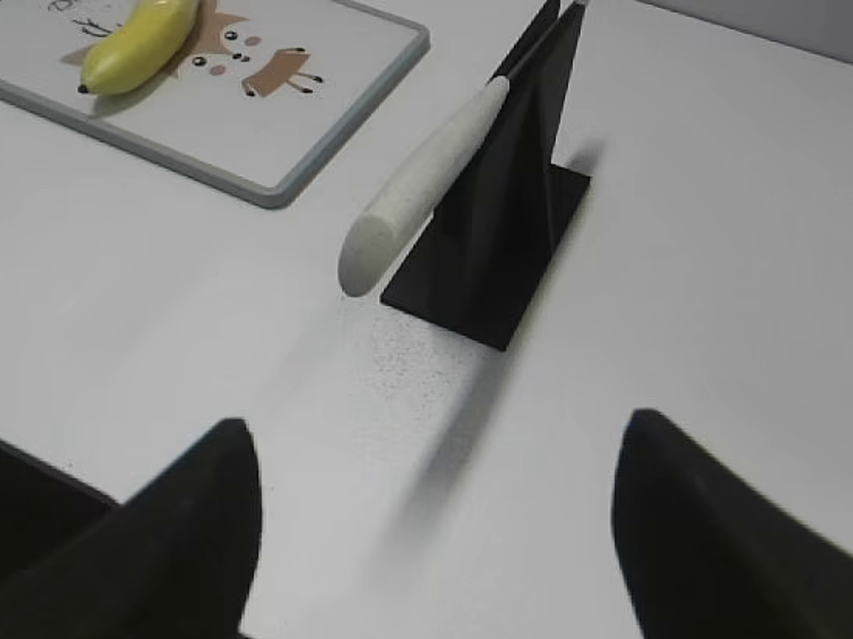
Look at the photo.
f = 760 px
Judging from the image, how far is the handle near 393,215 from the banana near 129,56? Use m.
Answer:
0.331
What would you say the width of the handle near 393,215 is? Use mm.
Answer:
19
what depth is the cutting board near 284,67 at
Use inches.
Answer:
21.7
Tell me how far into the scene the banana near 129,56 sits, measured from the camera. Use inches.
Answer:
19.9
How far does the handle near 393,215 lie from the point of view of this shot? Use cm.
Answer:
27.3
